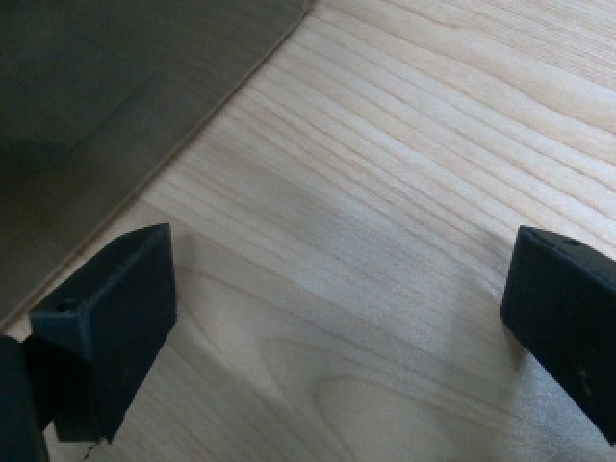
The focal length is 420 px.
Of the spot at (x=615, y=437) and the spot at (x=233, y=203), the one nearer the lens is the spot at (x=615, y=437).
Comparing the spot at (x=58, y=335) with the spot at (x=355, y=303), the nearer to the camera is the spot at (x=58, y=335).
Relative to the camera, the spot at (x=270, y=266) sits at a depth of 10.7 cm.
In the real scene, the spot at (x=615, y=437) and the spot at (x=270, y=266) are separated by 7.4 cm, point to point.
